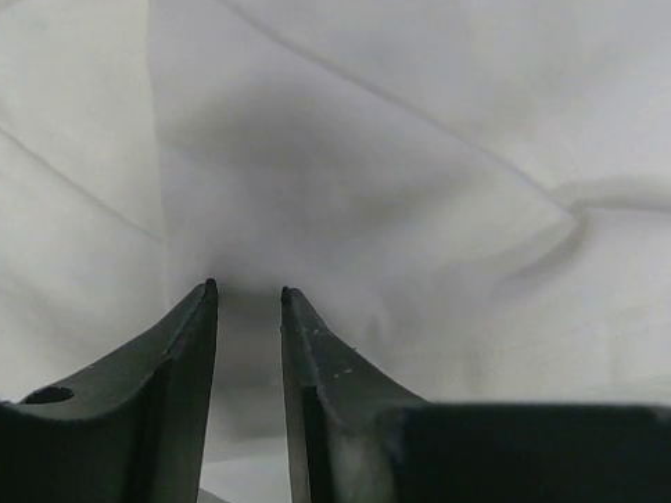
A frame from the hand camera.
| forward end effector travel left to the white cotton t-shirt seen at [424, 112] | 44 mm |
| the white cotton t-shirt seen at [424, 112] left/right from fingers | 50 mm to the right |
